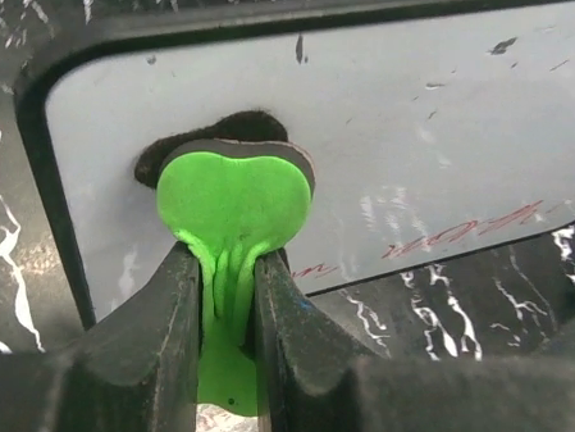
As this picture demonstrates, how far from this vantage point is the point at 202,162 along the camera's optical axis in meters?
0.121

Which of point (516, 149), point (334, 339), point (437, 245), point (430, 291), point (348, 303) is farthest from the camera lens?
point (430, 291)

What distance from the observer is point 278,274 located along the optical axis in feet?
0.385

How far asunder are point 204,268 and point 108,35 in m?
0.054

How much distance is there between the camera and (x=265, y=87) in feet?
0.400

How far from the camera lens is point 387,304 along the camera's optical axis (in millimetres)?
346

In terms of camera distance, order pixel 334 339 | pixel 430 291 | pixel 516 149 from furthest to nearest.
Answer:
pixel 430 291 > pixel 516 149 > pixel 334 339

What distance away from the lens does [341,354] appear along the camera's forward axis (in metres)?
0.079

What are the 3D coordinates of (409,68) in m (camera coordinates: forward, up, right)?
(0.135, 0.036, 0.029)

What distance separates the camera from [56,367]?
0.035 meters

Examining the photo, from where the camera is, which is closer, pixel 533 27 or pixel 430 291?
pixel 533 27

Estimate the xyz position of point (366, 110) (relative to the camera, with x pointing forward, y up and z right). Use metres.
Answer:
(0.146, 0.028, 0.020)

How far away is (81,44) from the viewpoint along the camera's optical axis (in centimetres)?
9.6

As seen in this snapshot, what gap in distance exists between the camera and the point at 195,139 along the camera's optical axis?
0.129 meters

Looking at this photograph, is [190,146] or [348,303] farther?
[348,303]

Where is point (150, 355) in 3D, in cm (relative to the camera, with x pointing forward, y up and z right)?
(7.5, -1.9, -1.9)

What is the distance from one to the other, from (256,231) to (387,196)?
0.092m

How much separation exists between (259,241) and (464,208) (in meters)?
0.150

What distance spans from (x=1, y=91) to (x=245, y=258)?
227 millimetres

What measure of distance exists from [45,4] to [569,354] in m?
0.403

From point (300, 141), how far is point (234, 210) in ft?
0.111

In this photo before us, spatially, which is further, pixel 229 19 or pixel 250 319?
pixel 250 319

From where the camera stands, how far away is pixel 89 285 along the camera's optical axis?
178mm
